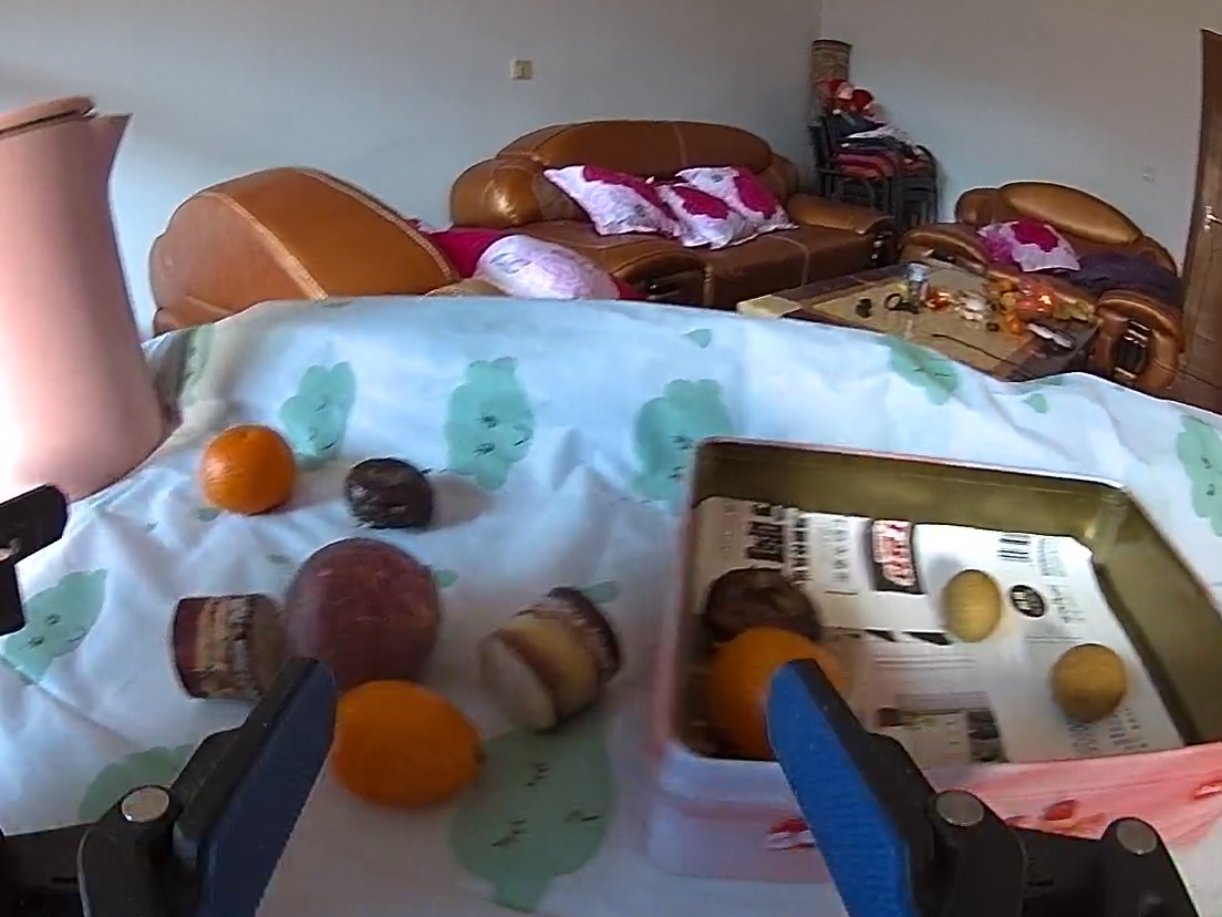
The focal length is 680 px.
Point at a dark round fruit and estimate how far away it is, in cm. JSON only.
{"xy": [383, 488], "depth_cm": 27.5}
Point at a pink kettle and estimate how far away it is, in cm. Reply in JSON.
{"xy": [1, 209], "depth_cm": 23.2}
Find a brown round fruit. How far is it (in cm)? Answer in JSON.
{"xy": [364, 609], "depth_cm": 18.8}
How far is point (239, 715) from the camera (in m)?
0.195
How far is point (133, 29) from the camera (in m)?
1.511
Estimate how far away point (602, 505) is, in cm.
29.1
